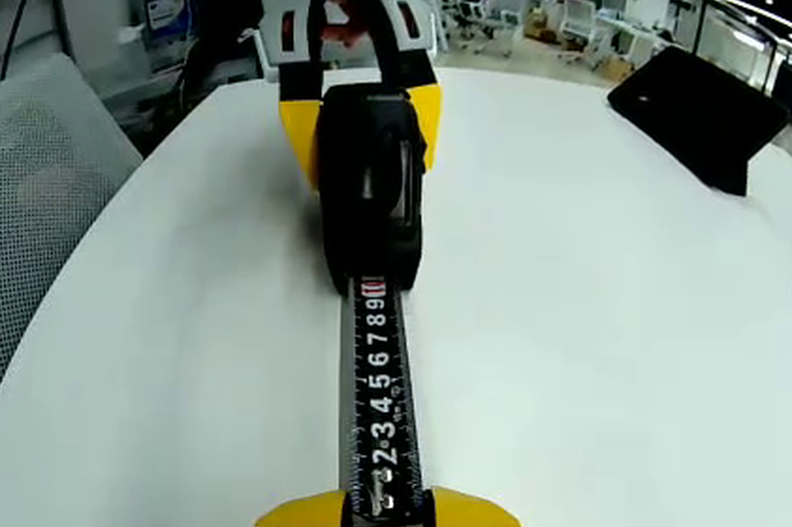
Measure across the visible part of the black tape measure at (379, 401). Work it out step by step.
Real size ≈ 2.1 cm
Endpoints: (350, 403), (410, 399)
Size in the image = √((410 - 350)² + (403 - 399)²) = 60 px
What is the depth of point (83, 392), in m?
0.149
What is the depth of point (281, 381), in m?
0.161
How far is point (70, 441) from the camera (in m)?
0.131
